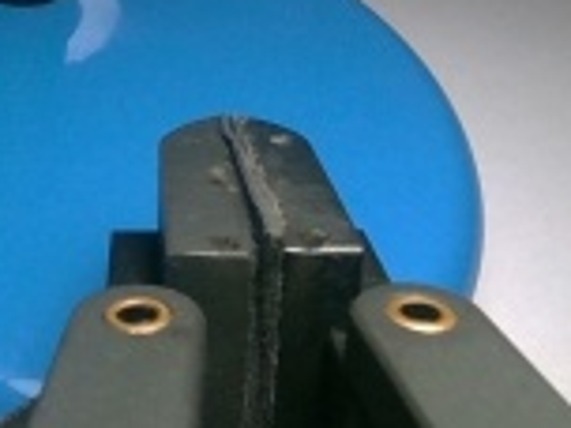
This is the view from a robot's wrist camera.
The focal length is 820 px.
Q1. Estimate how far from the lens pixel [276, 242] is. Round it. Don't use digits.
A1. Eight centimetres.

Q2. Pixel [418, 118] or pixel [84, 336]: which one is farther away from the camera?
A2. Pixel [418, 118].

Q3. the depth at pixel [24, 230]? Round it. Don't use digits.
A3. Twelve centimetres.

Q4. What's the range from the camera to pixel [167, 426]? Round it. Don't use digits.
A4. Six centimetres.

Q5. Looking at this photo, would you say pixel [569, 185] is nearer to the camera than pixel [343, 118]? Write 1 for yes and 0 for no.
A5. 0

